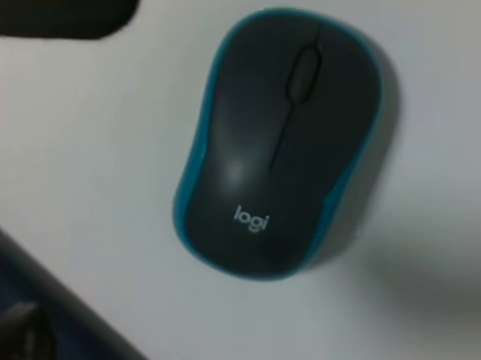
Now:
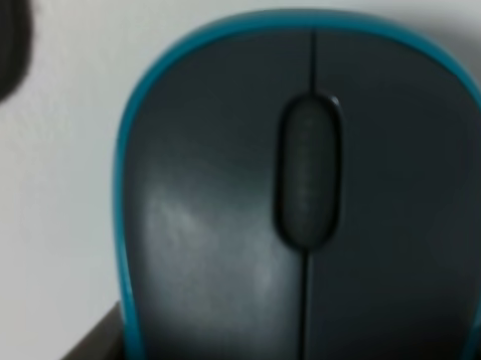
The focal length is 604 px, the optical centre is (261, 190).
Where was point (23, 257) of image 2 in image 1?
[123, 126]
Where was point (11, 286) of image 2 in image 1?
[113, 146]
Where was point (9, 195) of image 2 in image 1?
[120, 83]
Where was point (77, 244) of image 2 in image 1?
[157, 119]
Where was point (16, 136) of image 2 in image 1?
[129, 45]
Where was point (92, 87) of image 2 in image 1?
[176, 17]
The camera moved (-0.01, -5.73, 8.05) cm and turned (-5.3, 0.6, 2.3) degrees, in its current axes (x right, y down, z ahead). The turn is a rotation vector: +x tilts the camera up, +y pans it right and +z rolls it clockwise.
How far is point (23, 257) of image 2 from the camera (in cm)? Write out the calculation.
In image 1: (123, 126)
Lens distortion: small
Without the rotation = (123, 126) rotated by (5.3, -0.6, -2.3) degrees = (111, 74)
Shift in y = 74 - 257 = -183 px
Pixels from centre = 74 - 190 = -116 px
Depth = (focal length * move down - pixels from centre * move ahead) / shift = (604 * (-5.73) - (-116) * 8.05) / (-183) = (-3460.92 - (-933.8)) / (-183) = -2527.12 / (-183) = 13.8 cm
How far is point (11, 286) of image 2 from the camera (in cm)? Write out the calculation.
In image 1: (113, 146)
Lens distortion: small
Without the rotation = (113, 146) rotated by (5.3, -0.6, -2.3) degrees = (102, 95)
Shift in y = 95 - 286 = -191 px
Pixels from centre = 95 - 190 = -95 px
Depth = (focal length * move down - pixels from centre * move ahead) / shift = (604 * (-5.73) - (-95) * 8.05) / (-191) = (-3460.92 - (-764.75)) / (-191) = -2696.17 / (-191) = 14.1 cm
